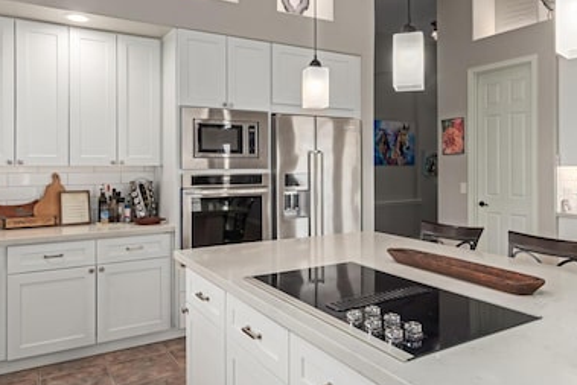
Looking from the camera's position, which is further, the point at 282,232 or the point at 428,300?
the point at 282,232

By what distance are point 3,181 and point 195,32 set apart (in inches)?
71.5

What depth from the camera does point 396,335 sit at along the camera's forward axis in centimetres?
120

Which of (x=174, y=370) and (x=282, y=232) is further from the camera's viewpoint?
(x=282, y=232)

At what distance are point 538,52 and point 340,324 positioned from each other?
13.6 feet

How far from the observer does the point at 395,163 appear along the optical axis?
7.34m

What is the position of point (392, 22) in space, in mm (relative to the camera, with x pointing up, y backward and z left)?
(2601, -7019, -1582)

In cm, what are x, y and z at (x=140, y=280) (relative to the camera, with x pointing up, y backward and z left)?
(-64, -355, 108)

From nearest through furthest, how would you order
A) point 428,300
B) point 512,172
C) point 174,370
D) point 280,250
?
point 428,300 < point 280,250 < point 174,370 < point 512,172

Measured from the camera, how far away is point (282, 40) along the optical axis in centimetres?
406

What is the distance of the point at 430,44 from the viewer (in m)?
7.67

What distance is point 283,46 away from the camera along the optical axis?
4.06 m

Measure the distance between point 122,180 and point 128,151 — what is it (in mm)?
350

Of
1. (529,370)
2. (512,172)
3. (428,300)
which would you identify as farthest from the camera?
(512,172)

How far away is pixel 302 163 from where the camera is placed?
4154 millimetres

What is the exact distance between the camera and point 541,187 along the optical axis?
4407 mm

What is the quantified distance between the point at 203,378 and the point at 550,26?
4210mm

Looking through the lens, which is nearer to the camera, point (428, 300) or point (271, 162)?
point (428, 300)

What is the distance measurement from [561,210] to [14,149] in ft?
15.0

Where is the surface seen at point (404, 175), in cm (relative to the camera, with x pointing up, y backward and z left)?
(28, -745, -184)

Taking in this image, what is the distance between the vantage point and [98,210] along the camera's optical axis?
388 centimetres

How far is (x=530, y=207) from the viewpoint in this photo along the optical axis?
4.52 meters

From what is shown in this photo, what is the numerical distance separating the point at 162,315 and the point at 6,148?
1.62 m
